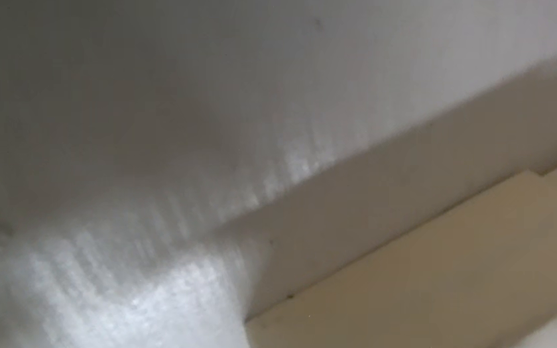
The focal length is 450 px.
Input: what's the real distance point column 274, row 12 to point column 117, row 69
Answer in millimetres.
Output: 25
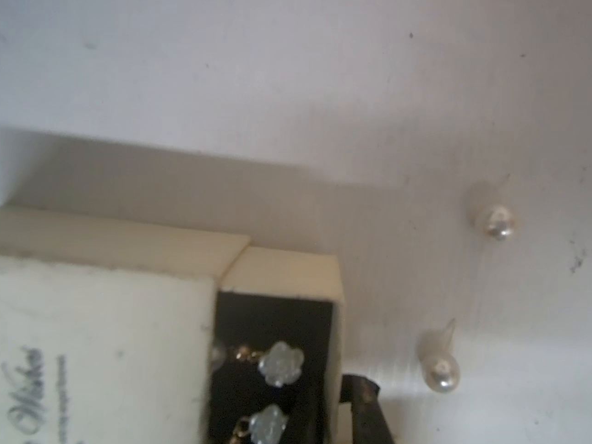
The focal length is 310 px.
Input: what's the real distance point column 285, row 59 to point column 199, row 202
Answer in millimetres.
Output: 49
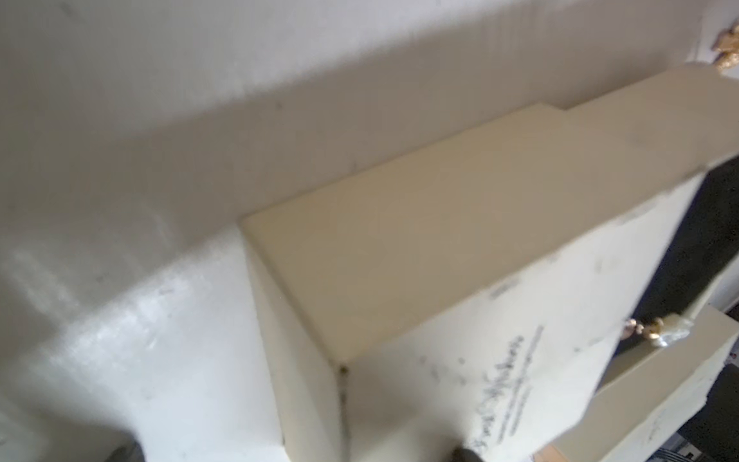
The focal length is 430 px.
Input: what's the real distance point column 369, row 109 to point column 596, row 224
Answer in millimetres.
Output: 41
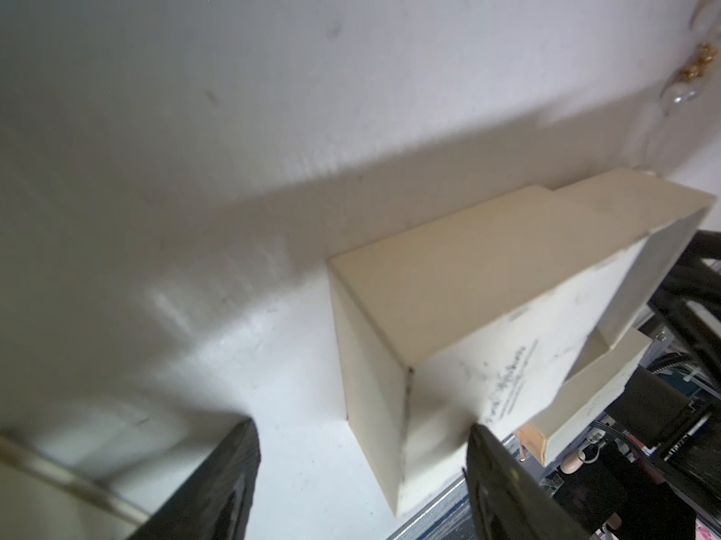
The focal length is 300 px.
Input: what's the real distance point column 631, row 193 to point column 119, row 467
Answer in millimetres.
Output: 162
